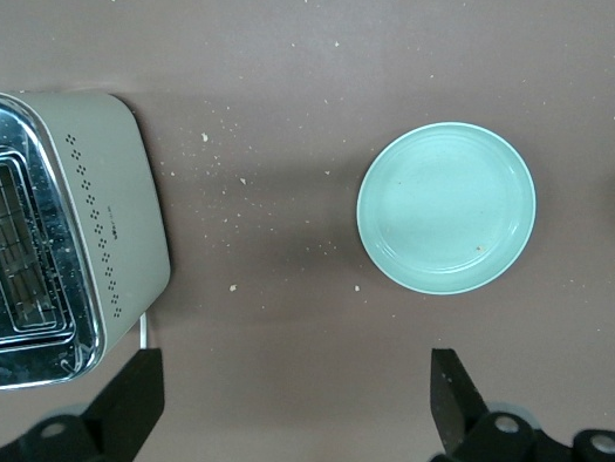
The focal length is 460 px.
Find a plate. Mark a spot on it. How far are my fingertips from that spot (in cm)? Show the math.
Where the fingertips would meet: at (298, 357), depth ≈ 16.4 cm
Plate: at (446, 203), depth ≈ 52.3 cm
Ahead = object depth - fingertip depth = 52.3 - 16.4 = 35.9 cm
Right of the fingertips ≈ 14.8 cm
Down from the fingertips ≈ -4.2 cm
Total distance = sqrt(ahead^2 + right^2 + down^2) = sqrt(35.9^2 + 14.8^2 + (-4.2)^2) = 39.1 cm
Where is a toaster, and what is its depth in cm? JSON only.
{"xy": [59, 262], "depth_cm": 36.0}
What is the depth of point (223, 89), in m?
0.508
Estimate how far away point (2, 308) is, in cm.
37.1
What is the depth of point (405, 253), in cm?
53.5
